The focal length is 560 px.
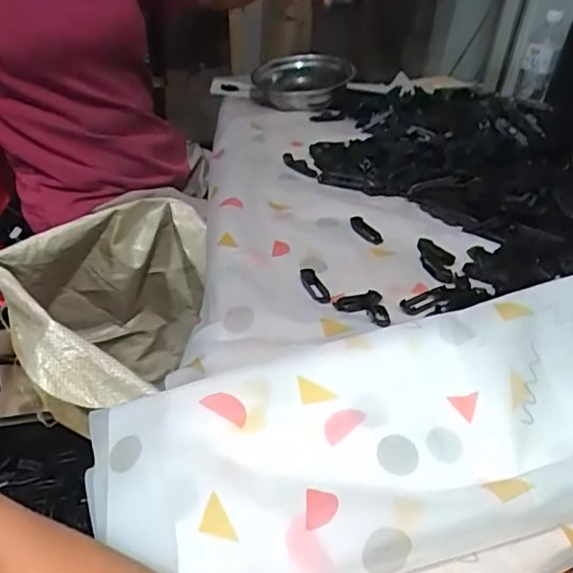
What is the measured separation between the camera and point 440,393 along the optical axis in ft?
1.46

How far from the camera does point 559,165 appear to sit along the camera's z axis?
32.30 inches

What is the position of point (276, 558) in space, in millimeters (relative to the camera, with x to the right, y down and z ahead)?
(-6, 166, 339)

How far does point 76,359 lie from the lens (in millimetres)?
624

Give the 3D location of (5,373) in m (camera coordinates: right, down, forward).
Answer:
(-0.539, 0.167, 1.067)

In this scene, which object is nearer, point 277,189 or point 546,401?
point 546,401

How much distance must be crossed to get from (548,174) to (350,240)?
0.32m

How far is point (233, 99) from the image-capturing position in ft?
3.51

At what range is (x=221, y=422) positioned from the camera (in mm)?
420

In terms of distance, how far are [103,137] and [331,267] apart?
0.43 meters

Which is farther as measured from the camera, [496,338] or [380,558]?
[496,338]

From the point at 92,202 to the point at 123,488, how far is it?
57.6 cm

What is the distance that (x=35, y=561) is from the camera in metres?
0.26

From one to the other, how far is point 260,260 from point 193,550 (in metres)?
0.35

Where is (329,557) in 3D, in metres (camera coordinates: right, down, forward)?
(0.026, 0.164, 0.337)

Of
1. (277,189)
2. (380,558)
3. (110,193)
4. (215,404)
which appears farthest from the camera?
(110,193)

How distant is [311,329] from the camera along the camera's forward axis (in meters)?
0.53

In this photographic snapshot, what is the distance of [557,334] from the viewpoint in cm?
46.3

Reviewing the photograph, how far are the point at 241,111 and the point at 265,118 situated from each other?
9.5 cm

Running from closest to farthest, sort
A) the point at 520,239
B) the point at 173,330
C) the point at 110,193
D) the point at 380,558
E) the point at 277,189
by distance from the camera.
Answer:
the point at 380,558, the point at 520,239, the point at 277,189, the point at 110,193, the point at 173,330

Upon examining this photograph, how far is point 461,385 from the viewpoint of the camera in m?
0.45

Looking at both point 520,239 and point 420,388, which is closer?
point 420,388

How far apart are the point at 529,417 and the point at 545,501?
8.6 cm
